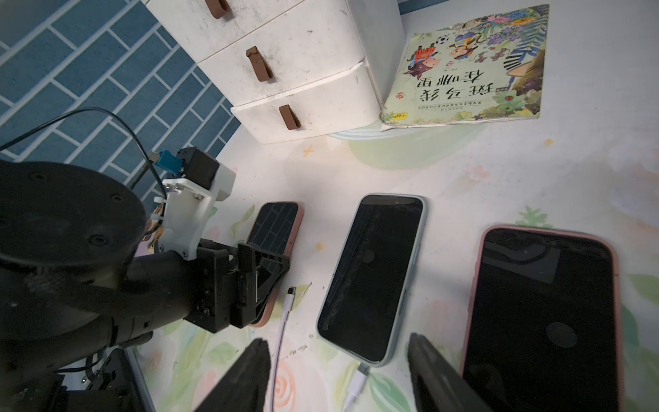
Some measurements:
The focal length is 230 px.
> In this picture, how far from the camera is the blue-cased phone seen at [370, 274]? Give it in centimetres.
22.2 cm
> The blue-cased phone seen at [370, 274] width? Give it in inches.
2.9 in
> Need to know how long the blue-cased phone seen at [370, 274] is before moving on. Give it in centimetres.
15.2 cm
